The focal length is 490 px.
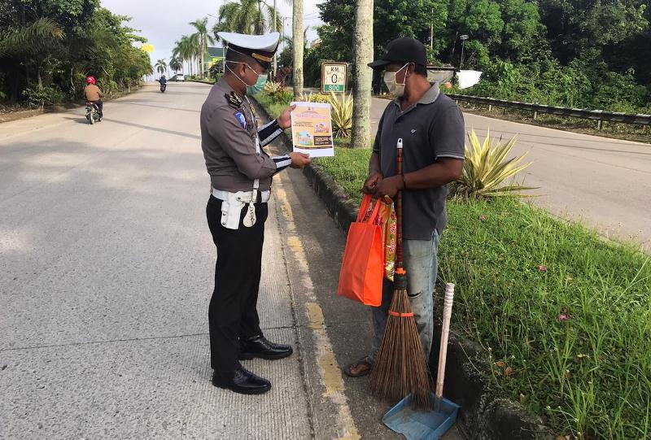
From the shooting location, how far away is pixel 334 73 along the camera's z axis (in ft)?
32.8

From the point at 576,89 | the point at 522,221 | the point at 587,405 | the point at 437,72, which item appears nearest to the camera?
the point at 587,405

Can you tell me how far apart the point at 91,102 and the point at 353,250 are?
15.9 m

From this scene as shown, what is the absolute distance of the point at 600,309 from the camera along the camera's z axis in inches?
113

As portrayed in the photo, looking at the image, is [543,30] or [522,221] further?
[543,30]

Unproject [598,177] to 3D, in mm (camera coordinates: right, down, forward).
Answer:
(4951, -767, 8898)

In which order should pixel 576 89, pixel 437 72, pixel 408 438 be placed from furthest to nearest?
pixel 437 72 → pixel 576 89 → pixel 408 438

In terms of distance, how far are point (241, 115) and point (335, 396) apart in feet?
5.55

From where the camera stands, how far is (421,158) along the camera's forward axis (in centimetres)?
253

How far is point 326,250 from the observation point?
5.27 meters

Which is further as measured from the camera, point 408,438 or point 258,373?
point 258,373

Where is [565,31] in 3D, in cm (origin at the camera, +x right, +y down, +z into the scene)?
(1737, -1364, 3544)

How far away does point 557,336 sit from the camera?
104 inches

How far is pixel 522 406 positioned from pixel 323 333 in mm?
1653

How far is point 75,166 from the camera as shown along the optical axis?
9.21 metres

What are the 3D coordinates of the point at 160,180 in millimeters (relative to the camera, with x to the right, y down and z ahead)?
(-2797, -663, 8328)

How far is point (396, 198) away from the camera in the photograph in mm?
2588

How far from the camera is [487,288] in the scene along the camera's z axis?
10.6 ft

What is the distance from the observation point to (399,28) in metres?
36.1

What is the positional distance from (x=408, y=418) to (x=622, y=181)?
7.74m

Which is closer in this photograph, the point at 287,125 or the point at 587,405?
the point at 587,405

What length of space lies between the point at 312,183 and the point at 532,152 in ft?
20.8

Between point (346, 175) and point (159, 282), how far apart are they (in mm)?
3419
